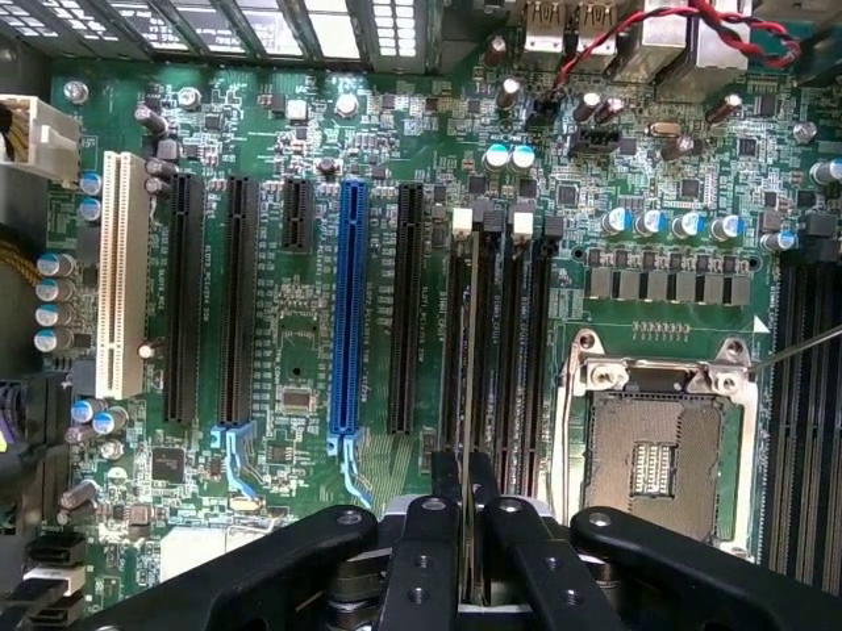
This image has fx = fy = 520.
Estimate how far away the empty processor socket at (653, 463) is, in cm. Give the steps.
Physical size ~ 4.7 cm
Edges: (591, 457), (715, 469)
Size in the image = sqrt((715 - 591)**2 + (469 - 457)**2) = 125 px
Depth = focal length * physical size / size in the image = 520 * 4.7 / 125 = 19.6 cm
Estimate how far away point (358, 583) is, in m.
0.10
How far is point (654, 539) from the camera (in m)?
0.10
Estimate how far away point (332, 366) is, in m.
0.19
